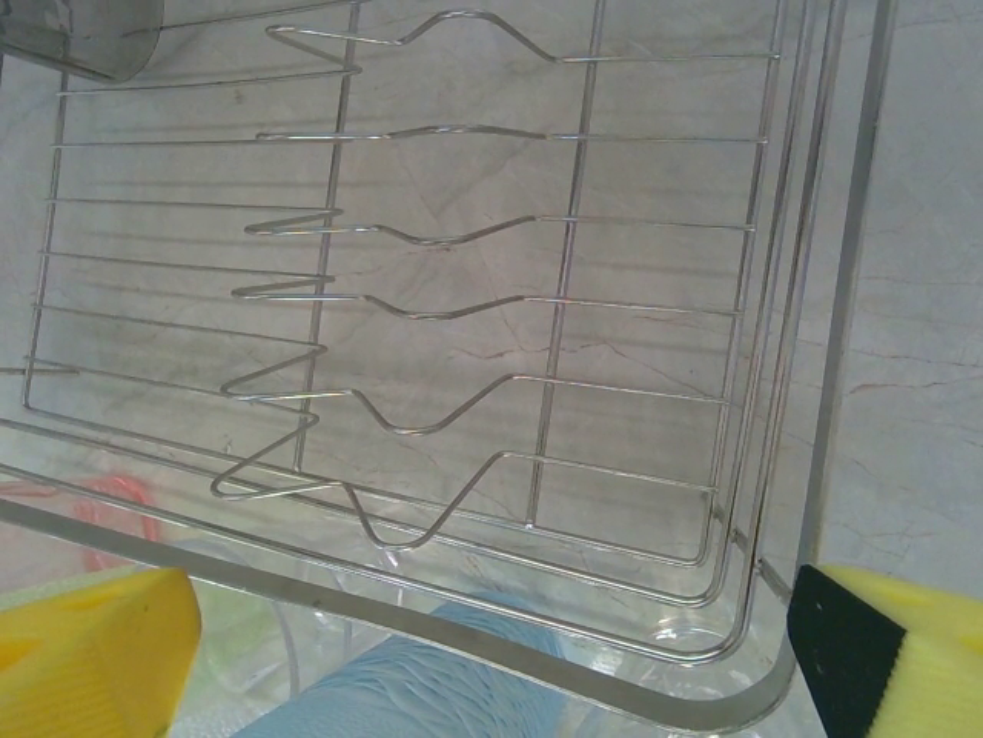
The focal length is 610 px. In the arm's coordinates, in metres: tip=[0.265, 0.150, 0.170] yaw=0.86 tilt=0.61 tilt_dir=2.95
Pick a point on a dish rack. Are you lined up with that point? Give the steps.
Dish rack: pixel (561, 442)
Spot straight below the gripper: (624, 481)
Offset right in the image ~ -0.026 m
Offset up in the image ~ 0.015 m
Image right, in the arm's axes = (cos(yaw), sin(yaw)) = (cos(0.86), sin(0.86)) = (0.652, 0.758)
Image up, in the arm's axes = (-sin(yaw), cos(yaw)) = (-0.758, 0.652)
Move = offset right * image right + offset up * image up = -0.026 * (0.652, 0.758) + 0.015 * (-0.758, 0.652) = (-0.028, -0.010) m
Goal = tip + move = (0.265, 0.150) + (-0.028, -0.010) = (0.237, 0.140) m
Length of the move = sqrt((-0.028)**2 + (-0.010)**2) = 0.030 m
Lined up (within 0.02 m)? 0.030 >= 0.02, so no
